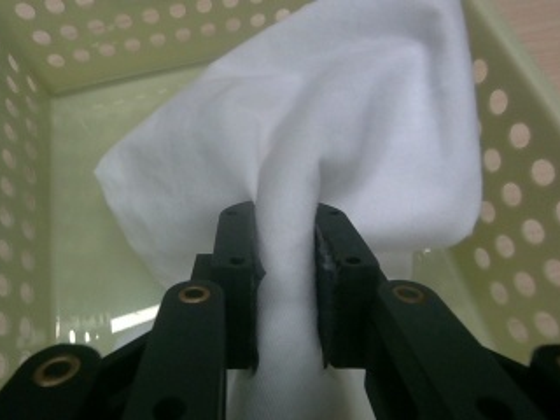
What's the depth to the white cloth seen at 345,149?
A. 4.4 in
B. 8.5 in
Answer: A.
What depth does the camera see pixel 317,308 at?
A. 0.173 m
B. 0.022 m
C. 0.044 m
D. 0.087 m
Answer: D.
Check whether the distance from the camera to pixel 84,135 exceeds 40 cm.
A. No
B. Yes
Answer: A.
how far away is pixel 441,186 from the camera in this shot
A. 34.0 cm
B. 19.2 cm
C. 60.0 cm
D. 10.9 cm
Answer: D.
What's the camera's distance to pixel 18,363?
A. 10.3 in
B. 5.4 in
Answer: B.
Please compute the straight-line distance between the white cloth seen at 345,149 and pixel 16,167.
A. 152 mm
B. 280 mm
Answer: A.
